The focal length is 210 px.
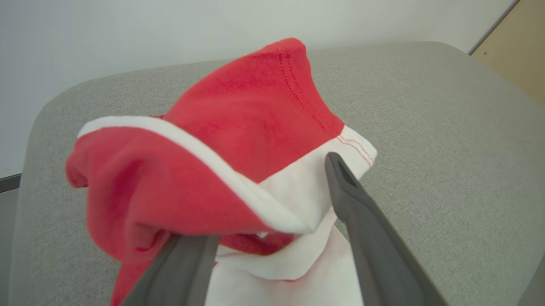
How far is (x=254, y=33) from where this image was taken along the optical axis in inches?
15.83

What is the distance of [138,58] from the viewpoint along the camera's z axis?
0.353 m

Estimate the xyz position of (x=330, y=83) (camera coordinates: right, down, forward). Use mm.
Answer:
(73, -112, 272)

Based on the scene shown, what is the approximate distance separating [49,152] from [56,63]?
0.237 metres

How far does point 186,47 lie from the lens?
374mm

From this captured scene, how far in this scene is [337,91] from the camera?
0.867 feet

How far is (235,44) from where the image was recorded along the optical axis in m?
0.404

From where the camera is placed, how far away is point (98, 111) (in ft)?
0.701

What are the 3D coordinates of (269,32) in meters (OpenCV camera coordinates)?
(-0.008, -0.271, 0.408)

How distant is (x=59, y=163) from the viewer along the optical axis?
17.1 centimetres

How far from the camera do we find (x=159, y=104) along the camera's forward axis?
0.224 m

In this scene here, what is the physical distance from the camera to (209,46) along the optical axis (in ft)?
1.276

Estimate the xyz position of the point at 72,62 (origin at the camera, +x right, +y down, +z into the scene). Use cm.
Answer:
(-31.8, -17.0, 31.6)
